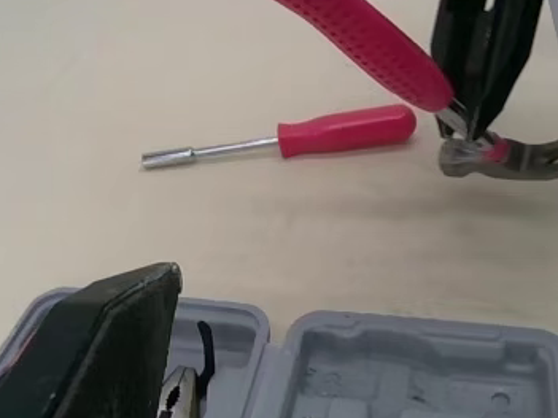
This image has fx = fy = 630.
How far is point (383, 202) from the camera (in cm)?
34.6
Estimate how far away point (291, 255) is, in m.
0.32
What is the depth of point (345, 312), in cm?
27.4
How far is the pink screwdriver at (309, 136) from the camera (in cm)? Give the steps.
Physical span ≈ 17.0 cm
Opposite edges: (141, 162), (415, 121)
Span in pixels = sqrt((415 - 141)^2 + (162 - 121)^2) = 277 px
Depth = focal length * physical span / span in pixels = 630 * 17.0 / 277 = 38.7 cm
